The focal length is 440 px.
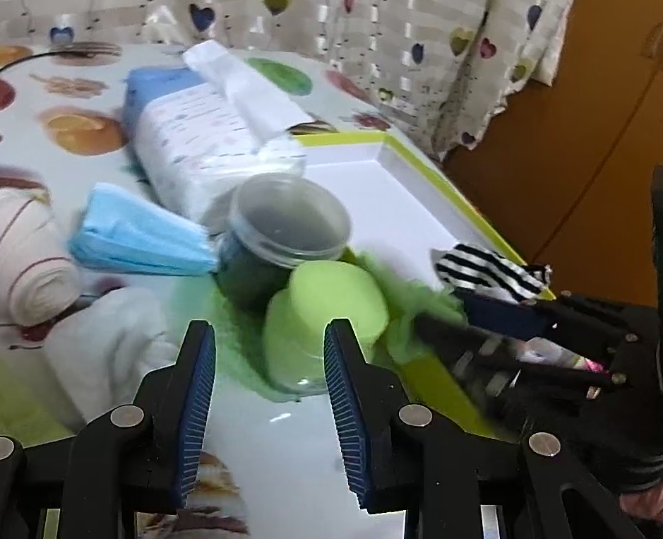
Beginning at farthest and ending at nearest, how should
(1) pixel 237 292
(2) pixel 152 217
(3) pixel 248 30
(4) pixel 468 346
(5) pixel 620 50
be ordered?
(5) pixel 620 50
(3) pixel 248 30
(1) pixel 237 292
(2) pixel 152 217
(4) pixel 468 346

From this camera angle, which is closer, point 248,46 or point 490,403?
point 490,403

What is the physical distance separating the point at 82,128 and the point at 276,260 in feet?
0.763

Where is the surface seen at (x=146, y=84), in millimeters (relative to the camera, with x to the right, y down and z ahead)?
(-135, -136, 280)

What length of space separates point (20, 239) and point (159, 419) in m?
0.157

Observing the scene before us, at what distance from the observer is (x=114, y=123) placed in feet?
1.090

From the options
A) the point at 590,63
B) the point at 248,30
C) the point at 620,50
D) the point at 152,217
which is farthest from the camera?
the point at 590,63

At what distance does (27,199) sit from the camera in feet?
0.615

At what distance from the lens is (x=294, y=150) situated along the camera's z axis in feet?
0.911

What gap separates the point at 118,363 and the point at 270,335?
7.8cm

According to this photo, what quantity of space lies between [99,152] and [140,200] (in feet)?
0.412

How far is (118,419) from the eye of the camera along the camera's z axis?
73 millimetres

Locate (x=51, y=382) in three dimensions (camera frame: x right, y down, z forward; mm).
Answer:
(-134, 60, 177)

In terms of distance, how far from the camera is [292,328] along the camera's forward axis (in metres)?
0.197

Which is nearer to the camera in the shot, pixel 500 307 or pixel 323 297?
pixel 323 297

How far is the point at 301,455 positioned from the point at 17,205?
0.643 ft

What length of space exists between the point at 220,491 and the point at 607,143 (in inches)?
40.10

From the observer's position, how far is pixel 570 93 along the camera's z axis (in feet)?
2.855

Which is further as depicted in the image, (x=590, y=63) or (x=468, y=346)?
(x=590, y=63)

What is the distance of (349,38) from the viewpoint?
0.764 m

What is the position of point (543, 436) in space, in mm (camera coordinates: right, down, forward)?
(43, 34, 75)

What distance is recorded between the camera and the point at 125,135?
32.6 cm

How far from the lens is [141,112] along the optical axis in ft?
0.885
